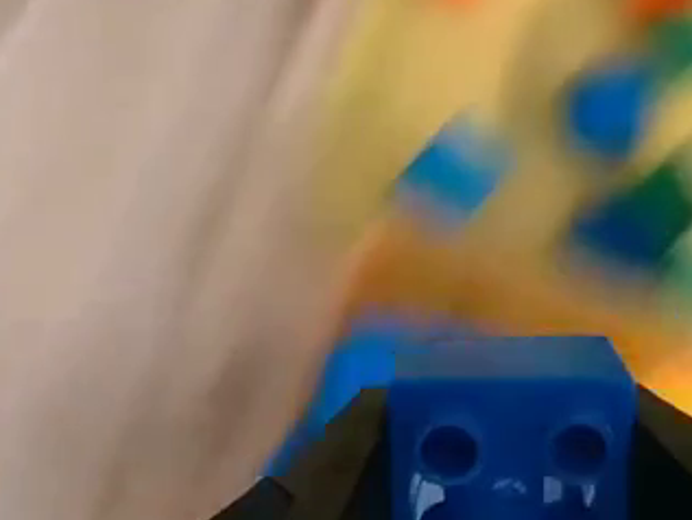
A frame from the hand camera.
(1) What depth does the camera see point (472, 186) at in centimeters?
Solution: 29.2 cm
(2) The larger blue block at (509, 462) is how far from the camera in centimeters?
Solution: 8.5 cm
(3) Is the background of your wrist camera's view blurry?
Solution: Yes, it's blurry.
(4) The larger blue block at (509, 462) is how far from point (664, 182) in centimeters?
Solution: 27.0 cm
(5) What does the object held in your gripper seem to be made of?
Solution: It seems to be made of shiny, hard plastic.
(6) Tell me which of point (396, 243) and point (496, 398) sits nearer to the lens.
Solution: point (496, 398)
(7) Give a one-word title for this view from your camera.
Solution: Blocks
